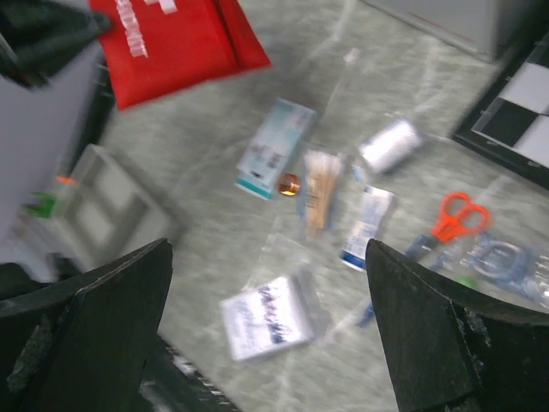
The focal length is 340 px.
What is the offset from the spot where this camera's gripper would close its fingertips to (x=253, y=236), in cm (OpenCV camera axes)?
(-2.8, 2.0, 25.7)

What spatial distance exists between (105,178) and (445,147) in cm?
51.7

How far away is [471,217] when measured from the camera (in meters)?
0.30

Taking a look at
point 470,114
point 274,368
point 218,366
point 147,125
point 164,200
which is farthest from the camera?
point 147,125

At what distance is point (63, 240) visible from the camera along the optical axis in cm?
58.9

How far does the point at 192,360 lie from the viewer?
0.41 metres

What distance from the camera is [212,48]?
0.941 feet

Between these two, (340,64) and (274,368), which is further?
(340,64)

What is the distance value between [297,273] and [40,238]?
1.753 ft

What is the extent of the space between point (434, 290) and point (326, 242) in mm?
275

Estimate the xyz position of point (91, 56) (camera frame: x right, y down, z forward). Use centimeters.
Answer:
(-37.5, -29.3, 65.9)

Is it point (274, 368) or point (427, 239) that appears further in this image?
point (274, 368)

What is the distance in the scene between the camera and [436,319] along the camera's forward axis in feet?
0.27

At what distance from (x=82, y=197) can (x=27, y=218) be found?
0.635 ft

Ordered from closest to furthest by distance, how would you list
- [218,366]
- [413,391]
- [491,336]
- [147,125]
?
[491,336] → [413,391] → [218,366] → [147,125]

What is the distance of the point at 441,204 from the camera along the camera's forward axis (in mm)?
316

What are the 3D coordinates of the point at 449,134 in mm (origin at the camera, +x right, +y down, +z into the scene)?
(164, -68, 324)

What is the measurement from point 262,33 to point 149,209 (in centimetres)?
30.0

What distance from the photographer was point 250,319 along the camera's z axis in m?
0.36

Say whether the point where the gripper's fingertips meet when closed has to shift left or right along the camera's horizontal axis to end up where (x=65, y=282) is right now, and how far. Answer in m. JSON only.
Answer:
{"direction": "left", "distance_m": 0.055}

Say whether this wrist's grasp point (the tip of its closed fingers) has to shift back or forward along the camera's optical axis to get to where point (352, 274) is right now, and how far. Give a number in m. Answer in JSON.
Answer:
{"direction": "forward", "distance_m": 0.193}

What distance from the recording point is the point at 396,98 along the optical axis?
356mm

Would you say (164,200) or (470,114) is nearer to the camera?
(470,114)

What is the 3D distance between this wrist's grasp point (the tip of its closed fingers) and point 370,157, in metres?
0.21

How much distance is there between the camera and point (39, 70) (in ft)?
0.95

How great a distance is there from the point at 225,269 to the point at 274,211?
96 millimetres

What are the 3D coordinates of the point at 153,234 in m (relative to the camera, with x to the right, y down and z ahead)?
(-0.185, 0.044, 0.488)
